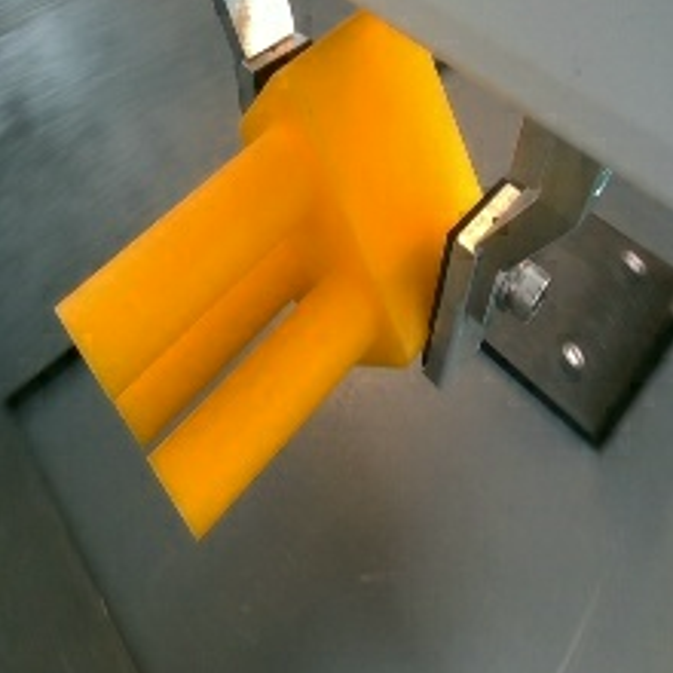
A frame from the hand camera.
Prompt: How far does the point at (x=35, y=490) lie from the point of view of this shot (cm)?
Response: 21 cm.

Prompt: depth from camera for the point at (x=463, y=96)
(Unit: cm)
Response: 40 cm.

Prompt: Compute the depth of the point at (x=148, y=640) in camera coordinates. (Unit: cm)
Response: 19 cm.

